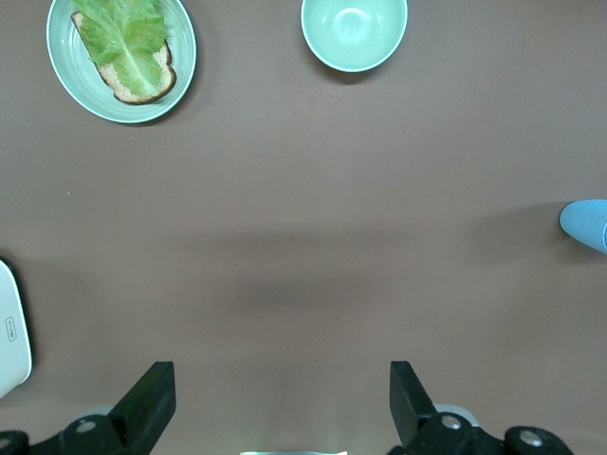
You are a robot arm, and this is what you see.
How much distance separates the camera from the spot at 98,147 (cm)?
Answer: 54.8
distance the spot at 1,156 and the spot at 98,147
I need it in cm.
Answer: 14.8
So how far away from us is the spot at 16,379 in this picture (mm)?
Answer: 581
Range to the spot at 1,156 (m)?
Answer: 0.549
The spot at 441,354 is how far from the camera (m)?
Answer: 0.630
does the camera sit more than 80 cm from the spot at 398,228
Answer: no
